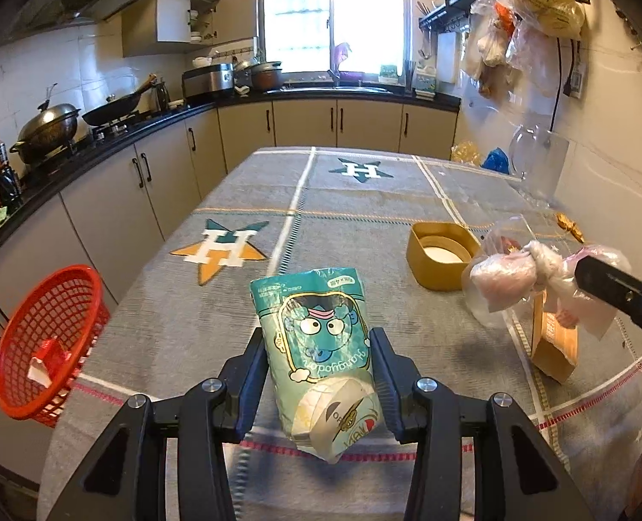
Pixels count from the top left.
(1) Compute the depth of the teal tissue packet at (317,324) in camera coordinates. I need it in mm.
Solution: roughly 104 mm
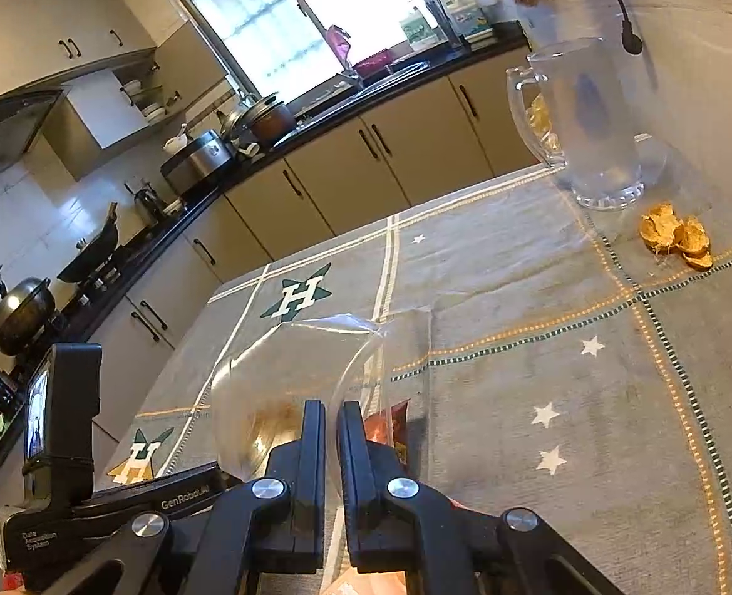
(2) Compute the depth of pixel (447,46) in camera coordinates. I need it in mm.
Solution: roughly 1491 mm
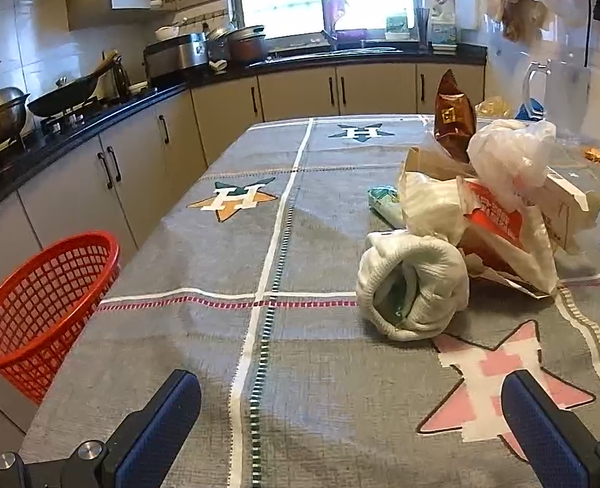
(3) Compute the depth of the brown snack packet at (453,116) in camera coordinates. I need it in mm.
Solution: roughly 233 mm
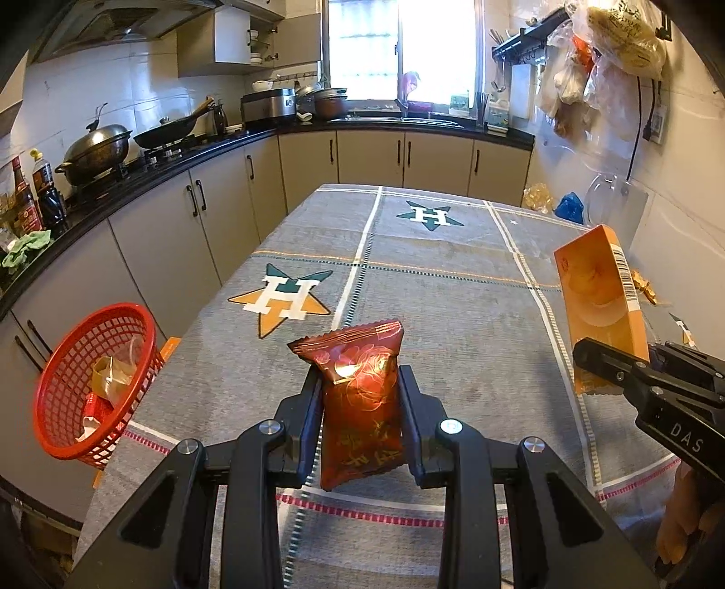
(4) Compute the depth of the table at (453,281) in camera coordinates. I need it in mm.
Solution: roughly 287 mm
